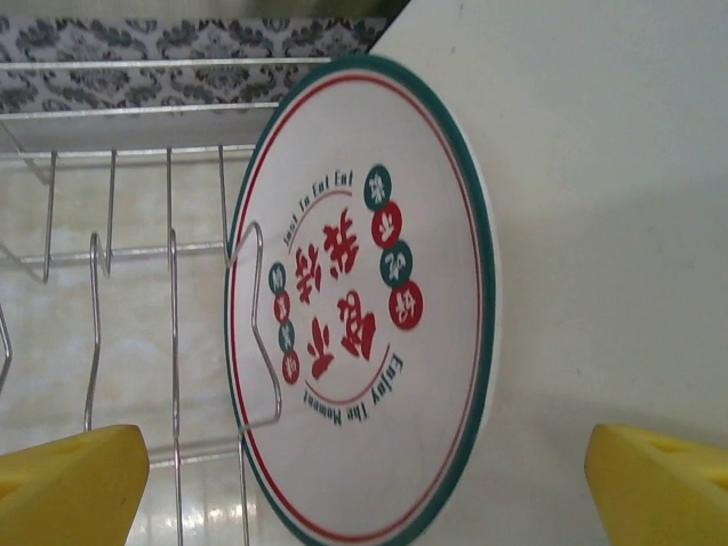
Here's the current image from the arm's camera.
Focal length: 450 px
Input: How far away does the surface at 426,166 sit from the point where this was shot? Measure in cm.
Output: ~13.3 centimeters.
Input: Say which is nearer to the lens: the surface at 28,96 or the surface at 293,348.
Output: The surface at 293,348.
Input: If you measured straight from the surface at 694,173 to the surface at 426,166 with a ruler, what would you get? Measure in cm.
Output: ~6.5 centimeters.
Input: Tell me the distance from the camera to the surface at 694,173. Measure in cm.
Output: ~9.0 centimeters.
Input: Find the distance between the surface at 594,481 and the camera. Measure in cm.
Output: ~9.1 centimeters.
